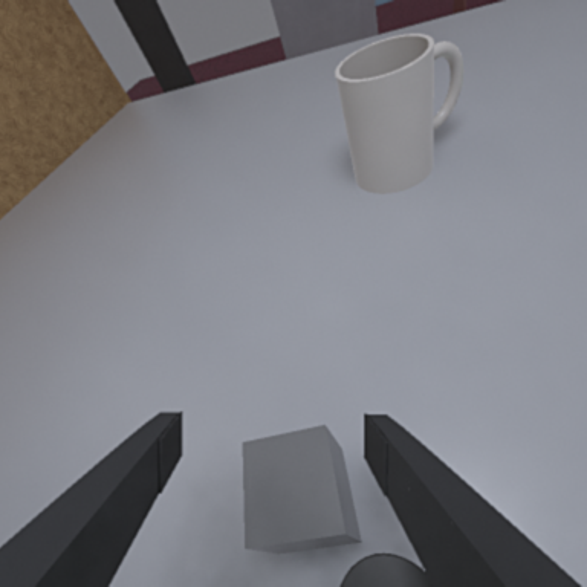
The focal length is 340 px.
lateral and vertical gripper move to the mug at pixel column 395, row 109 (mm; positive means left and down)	(-87, -185)
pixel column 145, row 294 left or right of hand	left
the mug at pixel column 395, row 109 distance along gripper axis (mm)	116
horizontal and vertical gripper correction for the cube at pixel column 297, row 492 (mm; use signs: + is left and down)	(-10, +29)
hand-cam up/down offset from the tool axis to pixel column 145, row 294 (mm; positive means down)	-51
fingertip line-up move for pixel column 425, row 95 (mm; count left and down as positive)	(-110, -196)
